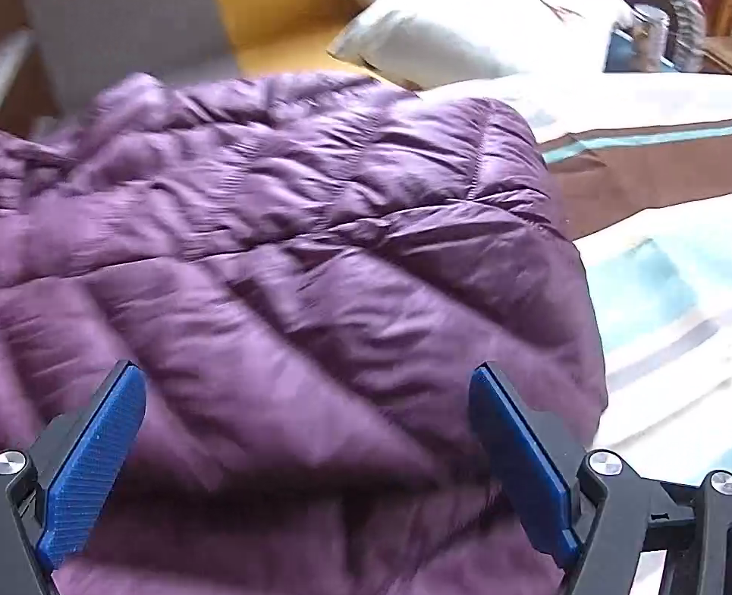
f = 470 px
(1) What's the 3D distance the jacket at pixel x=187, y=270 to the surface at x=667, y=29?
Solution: 90.7 centimetres.
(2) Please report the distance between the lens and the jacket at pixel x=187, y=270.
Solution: 16.5 centimetres.
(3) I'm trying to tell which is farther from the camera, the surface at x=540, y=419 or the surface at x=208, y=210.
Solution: The surface at x=208, y=210.
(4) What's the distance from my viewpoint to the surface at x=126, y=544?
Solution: 11.9 centimetres.
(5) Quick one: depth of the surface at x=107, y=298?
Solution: 15.9 centimetres.
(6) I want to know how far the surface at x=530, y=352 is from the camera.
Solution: 14.3 centimetres.
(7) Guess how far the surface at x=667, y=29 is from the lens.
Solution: 61.6 centimetres.
